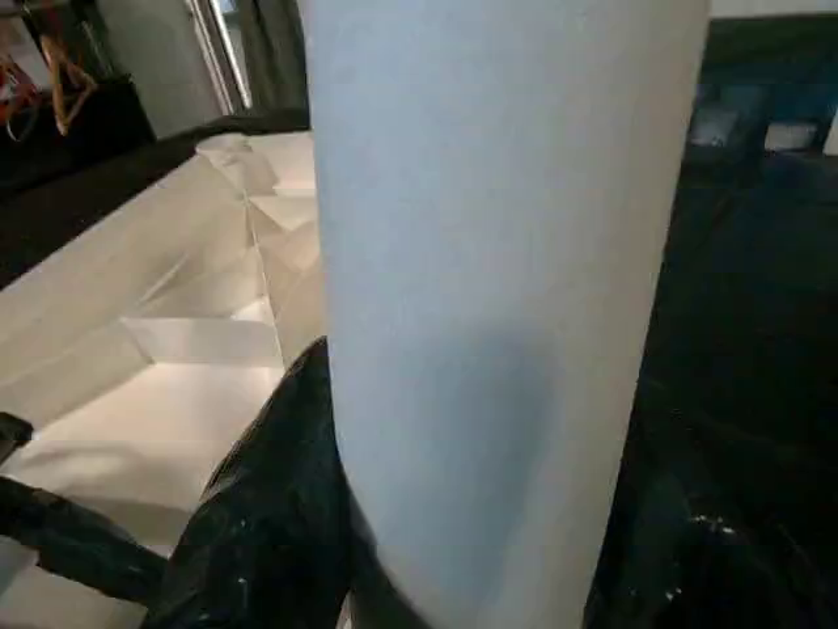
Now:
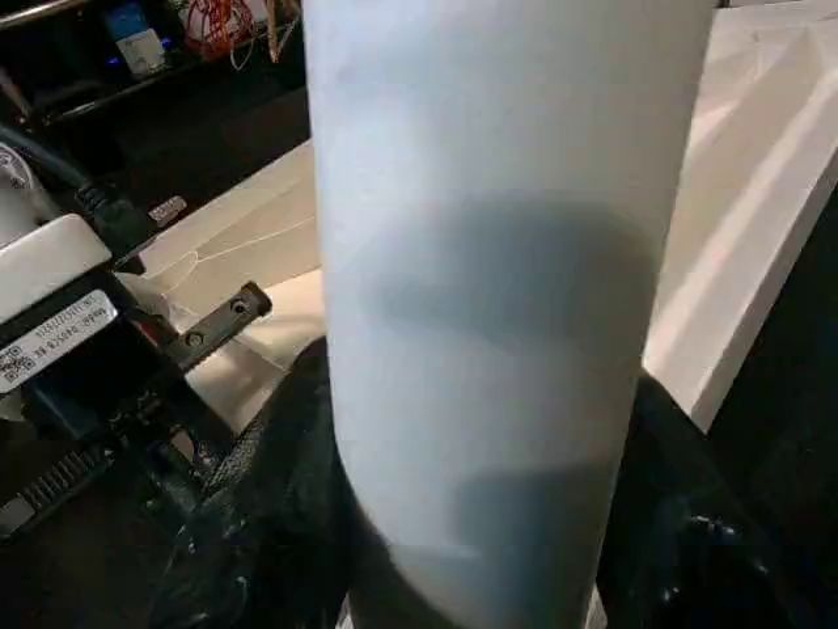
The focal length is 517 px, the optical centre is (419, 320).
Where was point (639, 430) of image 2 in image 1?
on the gripper
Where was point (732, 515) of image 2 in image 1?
on the gripper
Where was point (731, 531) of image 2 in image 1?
on the gripper
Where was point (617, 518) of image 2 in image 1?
on the gripper
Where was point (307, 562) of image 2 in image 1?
on the gripper
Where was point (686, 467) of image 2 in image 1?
on the gripper
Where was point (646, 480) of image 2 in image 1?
on the gripper
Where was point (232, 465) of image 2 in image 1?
on the gripper
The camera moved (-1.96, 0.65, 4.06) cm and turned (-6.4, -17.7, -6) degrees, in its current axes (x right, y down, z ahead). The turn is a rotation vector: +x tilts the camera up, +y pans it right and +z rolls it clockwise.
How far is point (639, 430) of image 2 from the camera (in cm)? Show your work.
In image 1: it moves with the camera, so can't triangulate
Depth by eye ≈ 7.4 cm
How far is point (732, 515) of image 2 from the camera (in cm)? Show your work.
In image 1: it moves with the camera, so can't triangulate
Depth by eye ≈ 6.0 cm
